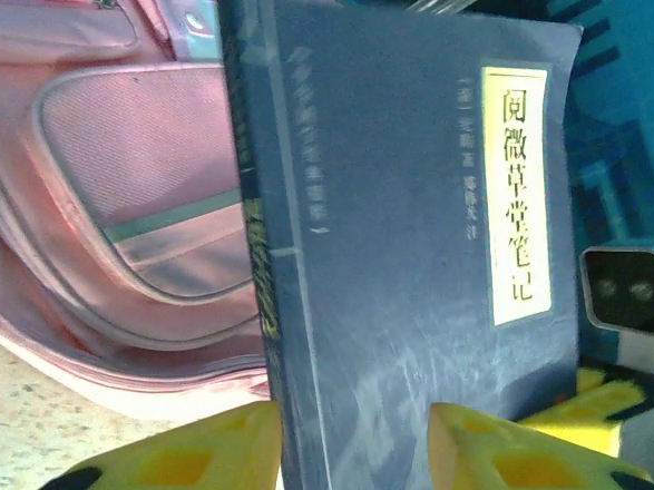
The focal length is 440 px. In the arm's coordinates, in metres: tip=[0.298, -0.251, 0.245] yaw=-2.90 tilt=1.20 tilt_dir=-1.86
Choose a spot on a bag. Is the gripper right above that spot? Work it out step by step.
Bag: pixel (123, 288)
Going straight down, the gripper lands at: (4, 452)
Gap right in the picture ≈ 0.015 m
Gap up in the picture ≈ 0.082 m
Picture right, in the arm's axes = (cos(yaw), sin(yaw)) = (cos(-2.90), sin(-2.90)) = (-0.971, -0.239)
Picture up, in the arm's axes = (-sin(yaw), cos(yaw)) = (0.239, -0.971)
Move = gap right · picture right + gap up · picture up = 0.015 · (-0.971, -0.239) + 0.082 · (0.239, -0.971) = (0.005, -0.083) m
New position = tip + move = (0.298, -0.251) + (0.005, -0.083) = (0.303, -0.334) m
Length of the move = √(0.005² + (-0.083)²) = 0.083 m
Lined up (within 0.02 m)? 0.083 ≥ 0.02, so no
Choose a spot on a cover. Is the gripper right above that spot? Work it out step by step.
Cover: pixel (412, 255)
Going straight down, the gripper lands at: (4, 452)
Gap right in the picture ≈ 0.032 m
Gap up in the picture ≈ 0.055 m
Picture right, in the arm's axes = (cos(yaw), sin(yaw)) = (cos(-2.90), sin(-2.90)) = (-0.971, -0.239)
Picture up, in the arm's axes = (-sin(yaw), cos(yaw)) = (0.239, -0.971)
Move = gap right · picture right + gap up · picture up = 0.032 · (-0.971, -0.239) + 0.055 · (0.239, -0.971) = (-0.018, -0.061) m
New position = tip + move = (0.298, -0.251) + (-0.018, -0.061) = (0.280, -0.312) m
Length of the move = √((-0.018)² + (-0.061)²) = 0.064 m
Lined up (within 0.02 m)? 0.064 ≥ 0.02, so no
